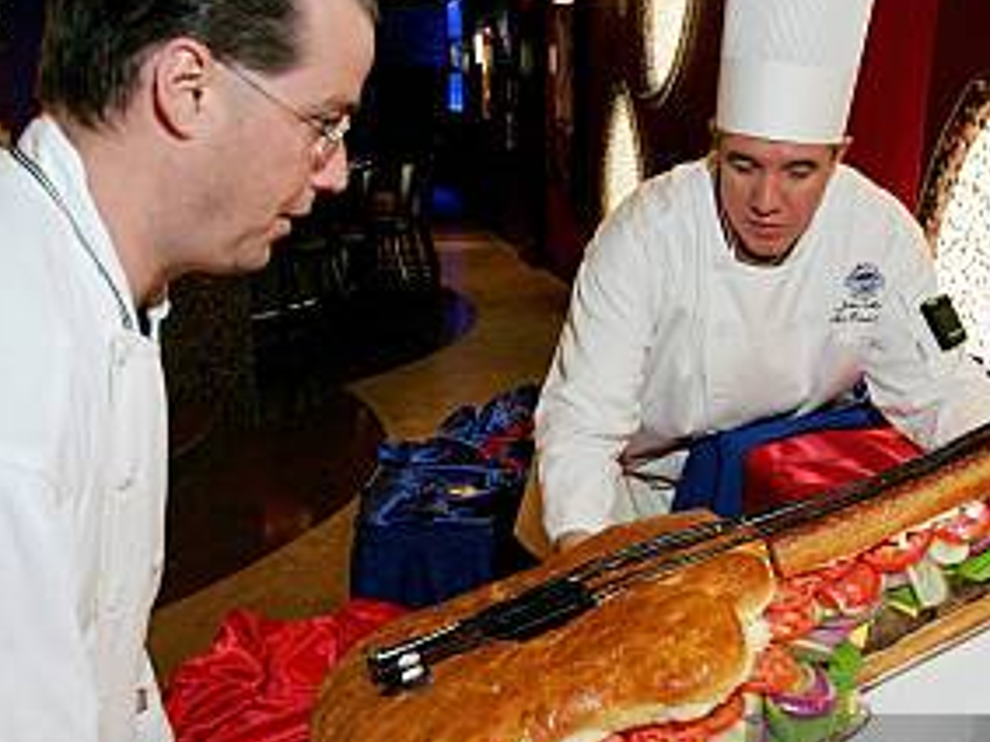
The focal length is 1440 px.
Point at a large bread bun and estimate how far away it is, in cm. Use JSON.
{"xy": [533, 691], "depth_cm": 106.8}
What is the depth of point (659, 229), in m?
2.047
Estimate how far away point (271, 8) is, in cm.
87.6
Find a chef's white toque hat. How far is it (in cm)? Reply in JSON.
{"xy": [792, 40], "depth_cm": 191.9}
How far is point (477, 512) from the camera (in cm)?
232.7
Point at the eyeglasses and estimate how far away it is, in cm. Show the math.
Pixel: (320, 124)
Edges: (215, 57), (341, 145)
Apparent size = √((341 - 215)² + (145 - 57)²) = 154 px
Real size ≈ 10.3 cm
Depth = focal length · real size / apparent size = 1440 · 10.3 / 154 = 96.3 cm
